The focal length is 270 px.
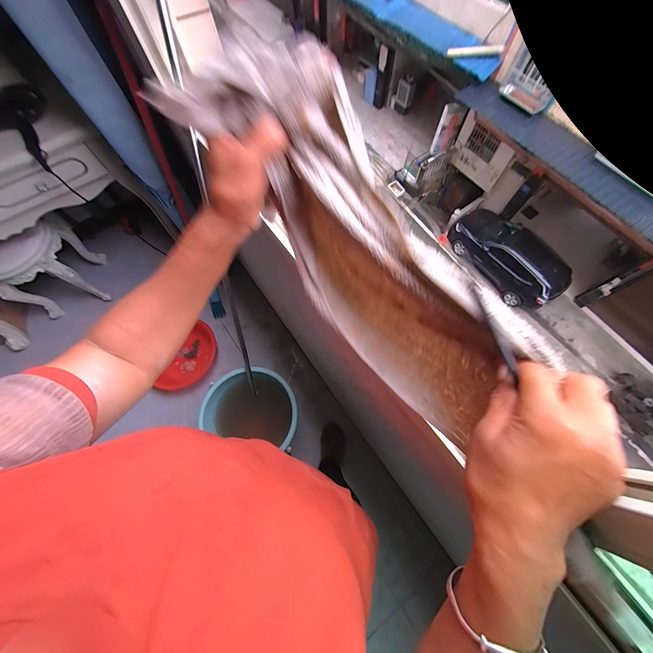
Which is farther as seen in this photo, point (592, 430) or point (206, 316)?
point (206, 316)

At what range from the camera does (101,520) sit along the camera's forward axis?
0.179 m

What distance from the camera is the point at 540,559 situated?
0.559 ft

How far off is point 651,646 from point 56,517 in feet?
1.668

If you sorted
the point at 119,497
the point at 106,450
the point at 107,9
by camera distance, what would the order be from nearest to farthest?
the point at 119,497, the point at 106,450, the point at 107,9

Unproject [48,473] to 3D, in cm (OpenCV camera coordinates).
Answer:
(-19.3, 10.2, 19.0)

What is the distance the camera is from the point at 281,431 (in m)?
1.072

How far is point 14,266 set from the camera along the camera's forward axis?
42.89 inches

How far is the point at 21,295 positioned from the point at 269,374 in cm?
132.3

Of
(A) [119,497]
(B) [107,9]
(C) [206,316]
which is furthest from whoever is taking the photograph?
(C) [206,316]

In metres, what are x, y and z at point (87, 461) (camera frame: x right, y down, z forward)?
(-0.183, 0.104, 0.211)

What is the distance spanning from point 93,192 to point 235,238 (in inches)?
44.85

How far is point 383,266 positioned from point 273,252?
0.631 metres

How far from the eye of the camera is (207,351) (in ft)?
4.439

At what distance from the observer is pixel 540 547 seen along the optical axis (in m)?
0.171

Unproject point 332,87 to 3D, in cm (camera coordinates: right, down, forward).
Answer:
(0.5, -21.5, 24.8)

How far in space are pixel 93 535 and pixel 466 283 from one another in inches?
11.99

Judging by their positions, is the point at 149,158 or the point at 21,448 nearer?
the point at 21,448

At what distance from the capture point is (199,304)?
319 millimetres

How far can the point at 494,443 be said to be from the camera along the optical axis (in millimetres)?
186

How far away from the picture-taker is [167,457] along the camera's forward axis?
0.795ft

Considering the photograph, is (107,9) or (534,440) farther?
(107,9)

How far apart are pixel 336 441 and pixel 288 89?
117.1 centimetres
